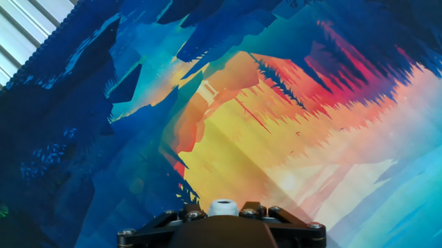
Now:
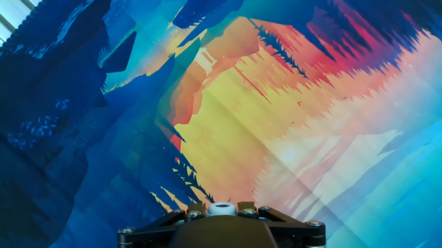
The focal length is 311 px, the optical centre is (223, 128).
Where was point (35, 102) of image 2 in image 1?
[44, 130]
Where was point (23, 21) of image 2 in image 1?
[33, 53]
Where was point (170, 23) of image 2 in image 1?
[174, 56]
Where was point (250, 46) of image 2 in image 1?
[250, 79]
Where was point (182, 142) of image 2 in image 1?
[186, 168]
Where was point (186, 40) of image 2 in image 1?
[189, 73]
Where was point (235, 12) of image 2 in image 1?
[236, 46]
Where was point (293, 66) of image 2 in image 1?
[291, 98]
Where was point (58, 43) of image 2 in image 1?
[66, 74]
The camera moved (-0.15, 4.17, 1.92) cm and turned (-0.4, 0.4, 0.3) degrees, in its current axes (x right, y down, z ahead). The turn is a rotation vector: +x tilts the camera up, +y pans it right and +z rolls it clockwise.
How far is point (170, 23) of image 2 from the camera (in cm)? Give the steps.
Same point in image 1: (174, 56)
Lens distortion: small
With the camera's turn undone = (174, 56) rotated by (0.4, -0.4, -0.3) degrees = (171, 54)
Disparity in y = 54 − 23 = 31 px
Pixels from centre = 54 − 128 = -74 px
Depth = (focal length × move down − pixels from centre × move ahead) ÷ disparity = (311 × 4.17 − (-74) × 1.92) ÷ 31 = (1296.87 − (-142.08)) ÷ 31 = 1438.95 ÷ 31 = 46.4 cm
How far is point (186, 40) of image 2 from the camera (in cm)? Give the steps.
Same point in image 1: (189, 73)
Lens distortion: small
With the camera's turn undone = (189, 73) rotated by (0.4, -0.4, -0.3) degrees = (186, 71)
Disparity in y = 71 − 40 = 31 px
Pixels from centre = 71 − 128 = -57 px
Depth = (focal length × move down − pixels from centre × move ahead) ÷ disparity = (311 × 4.17 − (-57) × 1.92) ÷ 31 = (1296.87 − (-109.44)) ÷ 31 = 1406.31 ÷ 31 = 45.4 cm
